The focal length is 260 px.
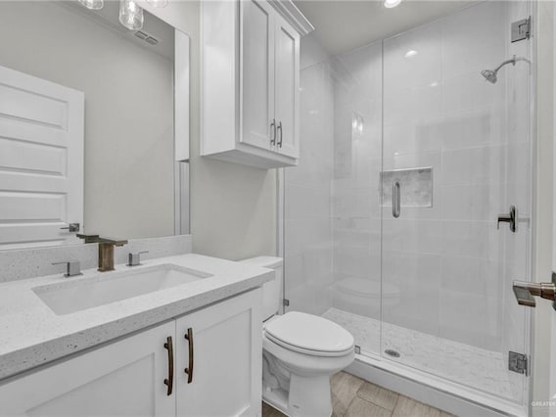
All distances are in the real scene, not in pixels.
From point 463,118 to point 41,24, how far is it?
2514 millimetres

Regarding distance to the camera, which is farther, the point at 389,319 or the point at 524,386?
the point at 389,319

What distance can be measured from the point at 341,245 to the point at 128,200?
1874mm

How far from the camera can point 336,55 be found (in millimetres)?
2495

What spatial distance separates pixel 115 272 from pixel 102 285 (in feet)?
0.19

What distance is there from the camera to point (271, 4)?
1.44 metres

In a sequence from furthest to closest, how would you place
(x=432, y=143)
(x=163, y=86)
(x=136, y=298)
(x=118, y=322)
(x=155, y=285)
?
(x=432, y=143) → (x=163, y=86) → (x=155, y=285) → (x=136, y=298) → (x=118, y=322)

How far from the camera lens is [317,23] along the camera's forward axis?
7.06ft

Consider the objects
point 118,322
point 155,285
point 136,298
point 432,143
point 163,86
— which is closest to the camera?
point 118,322

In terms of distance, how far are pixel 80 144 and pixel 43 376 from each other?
84 centimetres

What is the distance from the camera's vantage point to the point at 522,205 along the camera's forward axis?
139cm

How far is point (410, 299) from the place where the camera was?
2213 mm

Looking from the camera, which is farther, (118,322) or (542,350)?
(542,350)

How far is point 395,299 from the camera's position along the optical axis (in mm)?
2244

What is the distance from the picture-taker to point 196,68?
1.46 meters

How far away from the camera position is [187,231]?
1.39 meters

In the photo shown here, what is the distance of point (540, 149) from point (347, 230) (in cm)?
147

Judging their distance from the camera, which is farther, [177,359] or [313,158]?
[313,158]

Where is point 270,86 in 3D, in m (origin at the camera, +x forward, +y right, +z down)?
(1.44, -0.04, -0.66)

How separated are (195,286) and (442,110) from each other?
228 cm

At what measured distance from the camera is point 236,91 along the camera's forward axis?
1.27m

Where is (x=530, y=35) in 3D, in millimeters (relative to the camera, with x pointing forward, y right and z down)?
(1261, 1184, -812)

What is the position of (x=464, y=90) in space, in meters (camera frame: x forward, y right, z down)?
(2.03, 1.42, -0.90)
